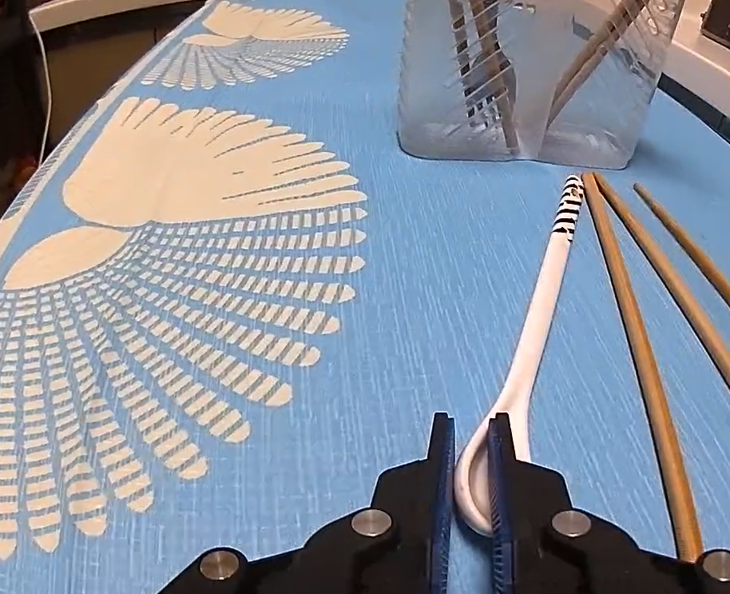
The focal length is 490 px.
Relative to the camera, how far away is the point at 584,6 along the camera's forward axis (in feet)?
0.64

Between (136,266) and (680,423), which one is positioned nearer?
(680,423)

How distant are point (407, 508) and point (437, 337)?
0.08m

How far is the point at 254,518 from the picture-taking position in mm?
114

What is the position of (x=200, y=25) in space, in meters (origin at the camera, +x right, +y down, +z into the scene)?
(-0.172, -0.257, 0.407)

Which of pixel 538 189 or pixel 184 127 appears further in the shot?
pixel 184 127

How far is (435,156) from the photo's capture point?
251 millimetres

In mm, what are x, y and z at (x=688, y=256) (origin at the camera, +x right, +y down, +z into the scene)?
(151, -20, 194)

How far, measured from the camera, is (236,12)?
0.46 metres

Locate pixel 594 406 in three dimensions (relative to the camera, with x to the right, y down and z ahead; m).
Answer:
(0.069, 0.034, 0.136)

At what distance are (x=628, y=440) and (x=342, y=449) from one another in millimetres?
84

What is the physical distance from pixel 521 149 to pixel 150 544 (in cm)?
24.6

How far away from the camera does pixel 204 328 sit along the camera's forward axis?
0.521 ft

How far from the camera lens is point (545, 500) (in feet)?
0.27

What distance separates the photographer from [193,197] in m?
0.21

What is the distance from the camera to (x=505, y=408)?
0.441ft

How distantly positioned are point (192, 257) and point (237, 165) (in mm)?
70

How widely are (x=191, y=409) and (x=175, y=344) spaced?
0.089 feet

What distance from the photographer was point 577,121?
0.24 metres

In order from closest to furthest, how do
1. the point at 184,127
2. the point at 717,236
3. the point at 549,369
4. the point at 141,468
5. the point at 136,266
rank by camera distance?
the point at 141,468 < the point at 549,369 < the point at 136,266 < the point at 717,236 < the point at 184,127

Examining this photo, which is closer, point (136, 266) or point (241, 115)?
point (136, 266)

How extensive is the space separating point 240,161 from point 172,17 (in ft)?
1.76

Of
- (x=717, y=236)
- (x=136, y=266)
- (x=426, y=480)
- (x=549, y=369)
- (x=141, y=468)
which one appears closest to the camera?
(x=426, y=480)
